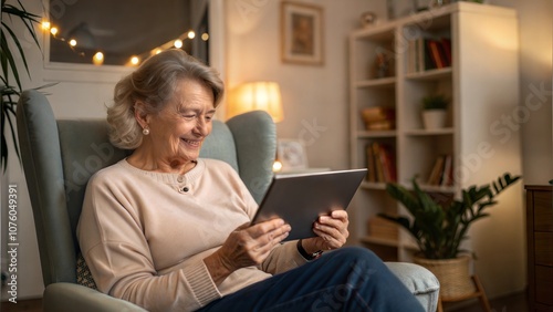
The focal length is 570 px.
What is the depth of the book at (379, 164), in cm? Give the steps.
Edges: (375, 142), (381, 182)
Real size: about 25.5 cm
Size in the image = sqrt((381 - 375)^2 + (182 - 142)^2) = 40 px
Depth = focal length * real size / size in the image = 570 * 25.5 / 40 = 363.4 cm
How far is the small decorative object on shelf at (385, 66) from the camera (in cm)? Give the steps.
Edges: (383, 51), (383, 77)
Real size: about 16.6 cm
Size in the image = 77 - 51 = 26 px
Depth = focal length * real size / size in the image = 570 * 16.6 / 26 = 363.9 cm
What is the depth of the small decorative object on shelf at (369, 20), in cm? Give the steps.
Edges: (359, 19), (377, 19)
Real size: about 11.1 cm
Size in the image = 377 - 359 = 18 px
Depth = focal length * real size / size in the image = 570 * 11.1 / 18 = 351.5 cm
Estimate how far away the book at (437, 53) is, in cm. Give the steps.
Edges: (430, 39), (439, 68)
Real size: about 17.1 cm
Size in the image = sqrt((439 - 430)^2 + (68 - 39)^2) = 30 px
Depth = focal length * real size / size in the image = 570 * 17.1 / 30 = 324.9 cm
